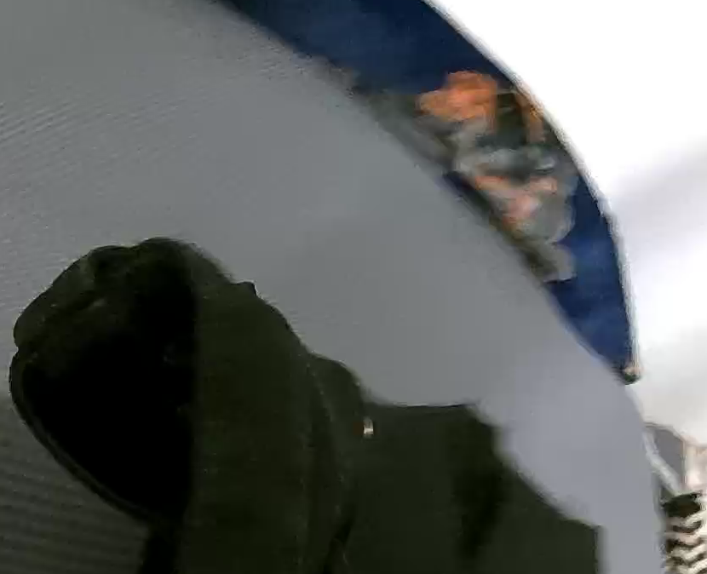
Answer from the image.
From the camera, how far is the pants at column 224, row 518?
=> 7.2 centimetres
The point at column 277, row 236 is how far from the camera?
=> 27.9 centimetres
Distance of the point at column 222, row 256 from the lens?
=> 23.9 centimetres
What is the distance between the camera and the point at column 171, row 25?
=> 31.5 centimetres
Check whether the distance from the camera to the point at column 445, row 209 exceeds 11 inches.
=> yes
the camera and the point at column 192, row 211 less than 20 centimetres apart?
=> no
